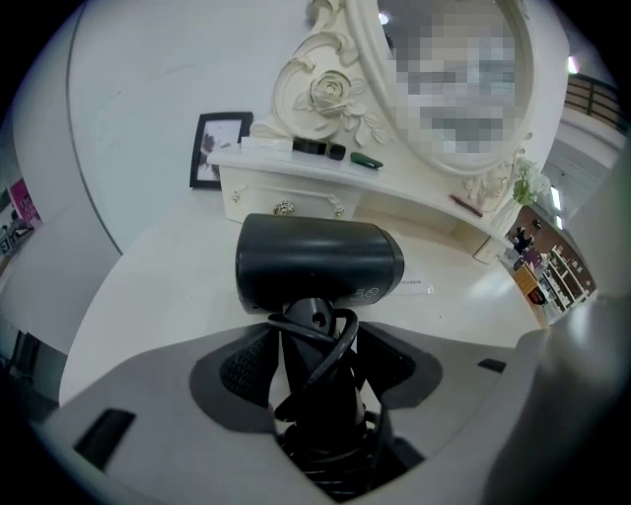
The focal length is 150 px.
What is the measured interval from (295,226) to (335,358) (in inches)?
3.43

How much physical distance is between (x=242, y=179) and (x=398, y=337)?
0.20m

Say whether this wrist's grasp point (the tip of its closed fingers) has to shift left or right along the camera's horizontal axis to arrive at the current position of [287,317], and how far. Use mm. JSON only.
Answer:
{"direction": "left", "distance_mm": 27}

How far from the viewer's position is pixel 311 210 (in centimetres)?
17.5

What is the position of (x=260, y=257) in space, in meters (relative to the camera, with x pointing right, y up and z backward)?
(-0.033, -0.004, -0.086)

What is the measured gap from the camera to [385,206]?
0.29 m

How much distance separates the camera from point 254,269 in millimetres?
84

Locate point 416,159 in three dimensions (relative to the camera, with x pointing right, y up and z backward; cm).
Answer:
(19.4, 17.9, -23.0)

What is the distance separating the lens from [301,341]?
8.4 centimetres

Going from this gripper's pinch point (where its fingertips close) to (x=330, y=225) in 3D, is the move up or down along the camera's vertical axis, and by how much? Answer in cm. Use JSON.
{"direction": "up", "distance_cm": 7.2}

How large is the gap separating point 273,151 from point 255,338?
0.627 ft

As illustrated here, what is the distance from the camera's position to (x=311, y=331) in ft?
0.28

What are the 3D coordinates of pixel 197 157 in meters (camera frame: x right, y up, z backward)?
(-0.233, 0.184, -0.216)

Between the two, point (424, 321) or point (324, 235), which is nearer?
point (324, 235)

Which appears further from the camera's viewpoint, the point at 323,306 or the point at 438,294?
the point at 438,294

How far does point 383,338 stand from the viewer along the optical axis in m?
0.07

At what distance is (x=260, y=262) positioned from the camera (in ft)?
0.28

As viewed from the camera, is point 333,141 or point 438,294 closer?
point 438,294

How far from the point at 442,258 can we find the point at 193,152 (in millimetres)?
537

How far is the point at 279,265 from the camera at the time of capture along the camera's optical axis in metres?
0.09

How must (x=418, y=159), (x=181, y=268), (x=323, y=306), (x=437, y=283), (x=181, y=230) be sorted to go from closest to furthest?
1. (x=323, y=306)
2. (x=181, y=268)
3. (x=181, y=230)
4. (x=437, y=283)
5. (x=418, y=159)

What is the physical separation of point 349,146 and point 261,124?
151 mm

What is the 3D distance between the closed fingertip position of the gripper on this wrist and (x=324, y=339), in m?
0.03

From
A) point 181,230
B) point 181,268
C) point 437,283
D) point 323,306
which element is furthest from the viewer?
point 437,283

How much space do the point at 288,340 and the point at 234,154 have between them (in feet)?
0.60

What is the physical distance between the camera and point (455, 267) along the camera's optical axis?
234 millimetres

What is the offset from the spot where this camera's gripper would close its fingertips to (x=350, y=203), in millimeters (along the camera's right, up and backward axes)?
(34, 113, -69)
